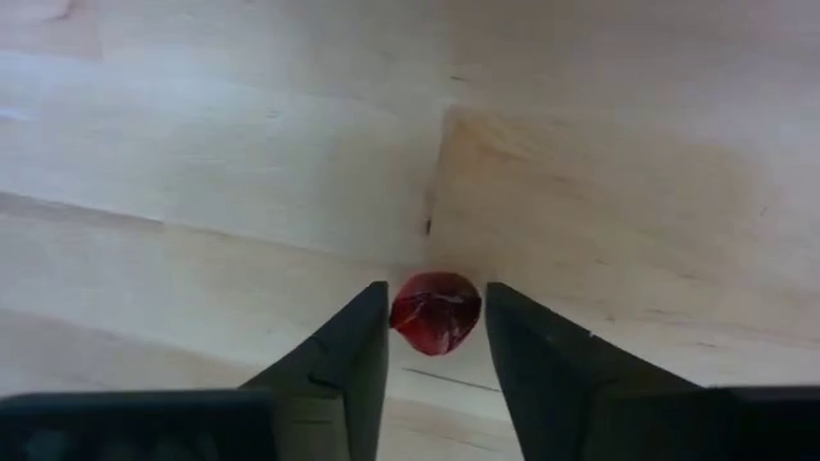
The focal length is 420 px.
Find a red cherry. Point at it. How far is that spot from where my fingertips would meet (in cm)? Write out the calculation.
Where the fingertips would meet: pixel (449, 300), depth ≈ 10.9 cm
Red cherry: pixel (436, 315), depth ≈ 10.3 cm
Ahead = object depth - fingertip depth = 10.3 - 10.9 = -0.6 cm
Right of the fingertips ≈ -0.4 cm
Down from the fingertips ≈ 0.3 cm
Straight-line distance = sqrt(ahead^2 + right^2 + down^2) = sqrt((-0.6)^2 + (-0.4)^2 + 0.3^2) = 0.8 cm
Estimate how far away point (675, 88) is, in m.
0.086
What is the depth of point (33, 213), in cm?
13.4
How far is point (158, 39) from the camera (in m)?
0.105
